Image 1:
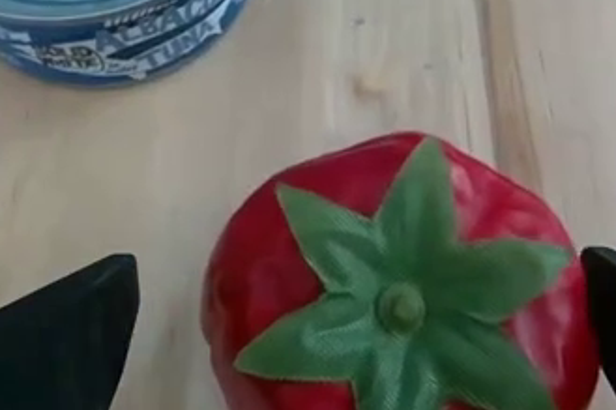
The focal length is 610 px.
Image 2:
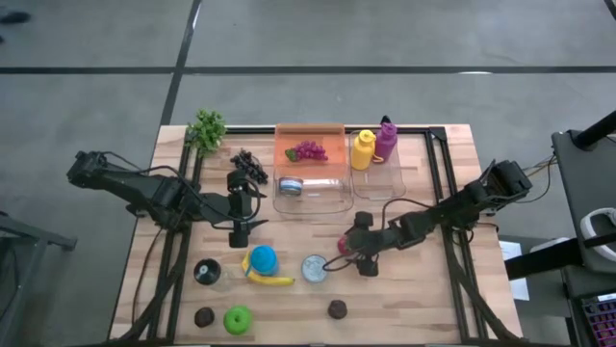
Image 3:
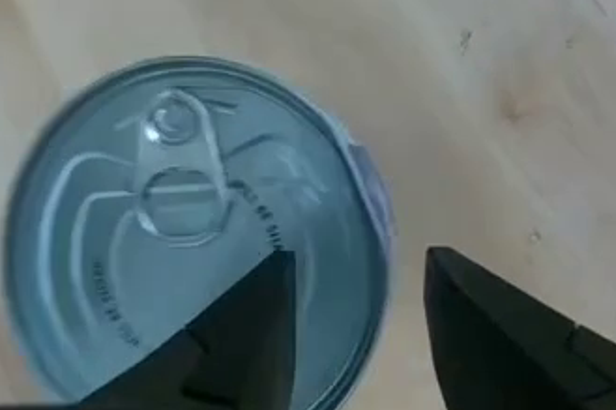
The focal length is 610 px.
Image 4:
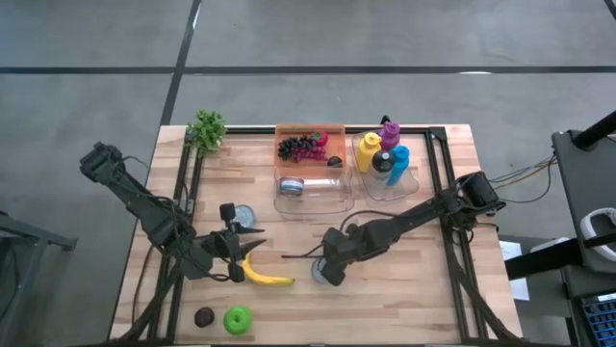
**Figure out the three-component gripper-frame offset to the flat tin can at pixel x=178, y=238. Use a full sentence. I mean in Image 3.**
The fingertips will meet the flat tin can at pixel x=178, y=238 after a gripper-frame move of 1.4 in left, 0.2 in up and 0.4 in forward.

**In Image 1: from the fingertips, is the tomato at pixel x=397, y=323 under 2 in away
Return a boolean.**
True

